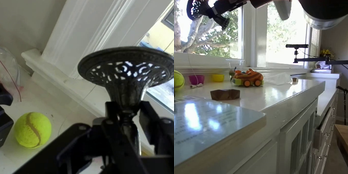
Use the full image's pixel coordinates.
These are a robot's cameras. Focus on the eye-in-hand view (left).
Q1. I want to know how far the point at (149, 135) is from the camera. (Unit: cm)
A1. 13.7 cm.

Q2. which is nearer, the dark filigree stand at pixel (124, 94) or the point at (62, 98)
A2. The dark filigree stand at pixel (124, 94).

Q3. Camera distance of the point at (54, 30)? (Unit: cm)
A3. 41.8 cm.

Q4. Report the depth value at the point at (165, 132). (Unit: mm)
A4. 111 mm.

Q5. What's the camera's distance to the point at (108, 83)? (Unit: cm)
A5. 16.2 cm.

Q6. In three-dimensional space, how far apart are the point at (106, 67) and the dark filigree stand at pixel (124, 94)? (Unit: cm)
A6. 2.8 cm.

